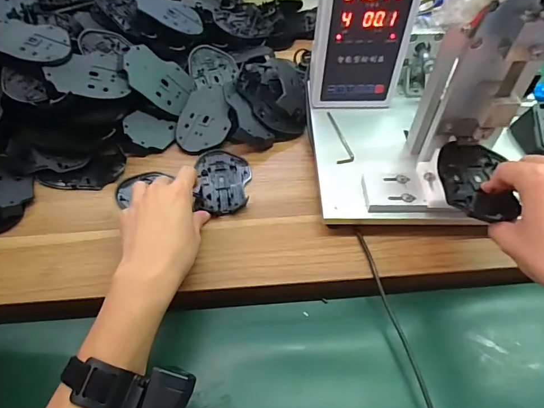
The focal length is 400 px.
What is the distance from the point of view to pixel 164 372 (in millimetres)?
298

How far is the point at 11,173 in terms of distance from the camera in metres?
0.496

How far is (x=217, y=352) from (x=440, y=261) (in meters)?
0.255

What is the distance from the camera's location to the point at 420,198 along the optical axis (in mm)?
453

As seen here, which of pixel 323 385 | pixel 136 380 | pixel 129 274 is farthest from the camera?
pixel 323 385

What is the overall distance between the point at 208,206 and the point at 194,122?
150 mm

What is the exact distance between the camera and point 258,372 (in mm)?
376

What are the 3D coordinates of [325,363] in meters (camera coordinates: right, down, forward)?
(0.053, 0.159, 0.385)

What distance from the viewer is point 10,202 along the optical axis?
46.2 centimetres

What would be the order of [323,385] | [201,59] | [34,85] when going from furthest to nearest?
[201,59] > [34,85] > [323,385]

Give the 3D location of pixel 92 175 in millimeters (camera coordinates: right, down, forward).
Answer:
(-237, -37, 517)

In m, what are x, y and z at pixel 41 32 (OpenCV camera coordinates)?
(-0.313, -0.229, 0.551)

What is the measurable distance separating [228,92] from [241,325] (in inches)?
12.89

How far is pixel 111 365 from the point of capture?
28.7 centimetres

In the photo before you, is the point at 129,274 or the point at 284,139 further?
the point at 284,139

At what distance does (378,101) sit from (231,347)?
1.276ft

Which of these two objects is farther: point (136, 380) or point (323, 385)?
point (323, 385)

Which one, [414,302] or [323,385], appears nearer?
[323,385]

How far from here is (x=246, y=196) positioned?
49.7cm

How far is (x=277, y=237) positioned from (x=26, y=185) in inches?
12.80

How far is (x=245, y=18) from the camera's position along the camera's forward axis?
0.736m

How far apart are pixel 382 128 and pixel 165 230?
33.6 centimetres

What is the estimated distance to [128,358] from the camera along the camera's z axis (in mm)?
298
